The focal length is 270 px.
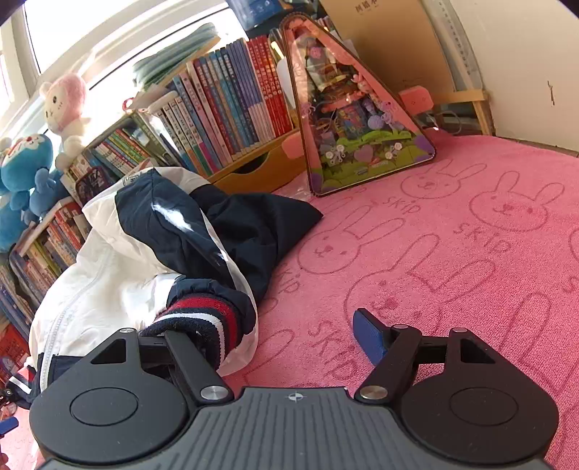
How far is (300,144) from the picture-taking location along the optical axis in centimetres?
37.9

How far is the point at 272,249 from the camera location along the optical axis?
272 mm

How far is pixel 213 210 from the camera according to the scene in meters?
0.31

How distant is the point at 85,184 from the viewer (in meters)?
0.43

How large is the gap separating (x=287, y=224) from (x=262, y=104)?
1.033 feet

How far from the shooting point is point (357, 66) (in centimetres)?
25.7

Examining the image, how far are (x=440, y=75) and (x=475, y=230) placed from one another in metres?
0.27

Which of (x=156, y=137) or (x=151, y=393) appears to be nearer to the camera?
(x=151, y=393)

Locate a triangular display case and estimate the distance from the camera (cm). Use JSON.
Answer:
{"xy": [354, 119], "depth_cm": 31.2}

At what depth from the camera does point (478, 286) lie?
13.9 cm

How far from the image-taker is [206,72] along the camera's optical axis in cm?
41.6

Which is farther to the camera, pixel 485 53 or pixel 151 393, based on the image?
pixel 485 53

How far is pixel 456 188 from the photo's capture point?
0.770 ft

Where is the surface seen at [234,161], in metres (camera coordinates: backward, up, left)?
(-0.494, 0.168, 0.118)

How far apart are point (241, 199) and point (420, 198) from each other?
7.88 inches

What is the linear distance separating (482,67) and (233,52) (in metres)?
0.43

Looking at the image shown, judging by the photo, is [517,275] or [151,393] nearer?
[151,393]

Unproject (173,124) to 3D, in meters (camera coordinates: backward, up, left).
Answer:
(-0.423, 0.226, 0.223)
